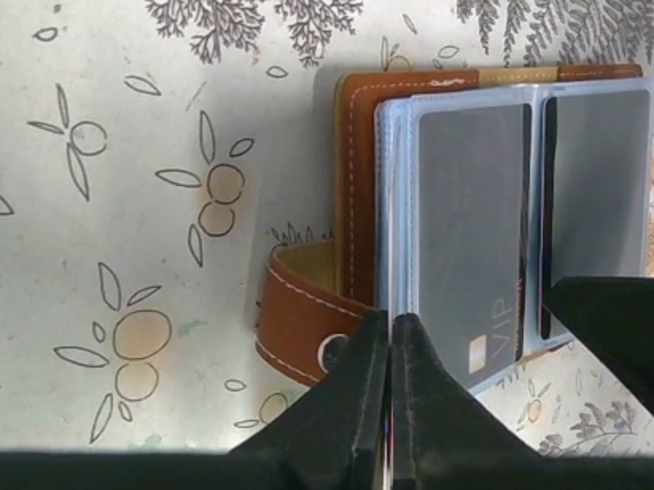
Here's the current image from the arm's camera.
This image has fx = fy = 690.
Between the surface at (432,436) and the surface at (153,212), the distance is 8cm.
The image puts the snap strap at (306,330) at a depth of 16cm.
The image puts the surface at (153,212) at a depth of 14cm.
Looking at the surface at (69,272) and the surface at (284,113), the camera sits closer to the surface at (69,272).
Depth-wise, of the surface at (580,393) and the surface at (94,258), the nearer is the surface at (94,258).
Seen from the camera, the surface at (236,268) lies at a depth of 16cm.
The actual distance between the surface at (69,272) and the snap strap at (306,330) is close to 5cm.
